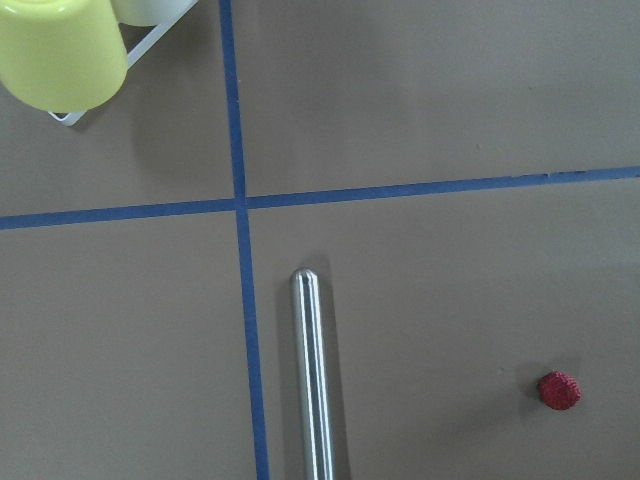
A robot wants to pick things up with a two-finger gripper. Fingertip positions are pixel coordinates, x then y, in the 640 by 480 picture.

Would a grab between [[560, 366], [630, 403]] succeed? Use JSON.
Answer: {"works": false, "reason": "finger_hits_object"}

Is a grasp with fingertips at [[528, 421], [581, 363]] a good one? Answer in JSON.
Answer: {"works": true}

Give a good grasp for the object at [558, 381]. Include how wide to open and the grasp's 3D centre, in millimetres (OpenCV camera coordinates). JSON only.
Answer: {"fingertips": [[540, 417], [562, 360]], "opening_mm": 51, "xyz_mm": [194, 122, 390]}

